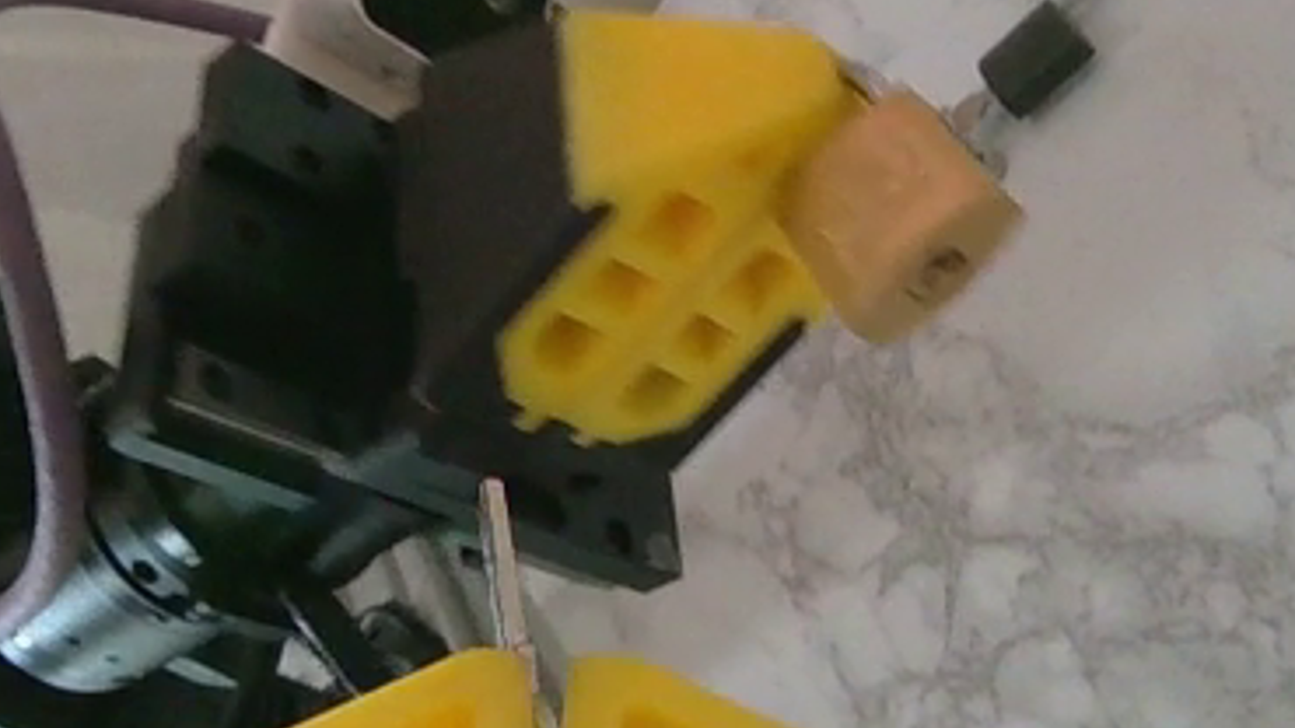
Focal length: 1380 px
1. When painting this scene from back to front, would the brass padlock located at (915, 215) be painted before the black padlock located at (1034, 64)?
no
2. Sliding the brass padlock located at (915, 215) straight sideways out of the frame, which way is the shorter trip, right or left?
right
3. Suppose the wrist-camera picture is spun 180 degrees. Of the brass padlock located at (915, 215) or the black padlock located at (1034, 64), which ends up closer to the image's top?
the brass padlock
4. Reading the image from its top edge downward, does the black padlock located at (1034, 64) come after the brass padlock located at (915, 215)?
no
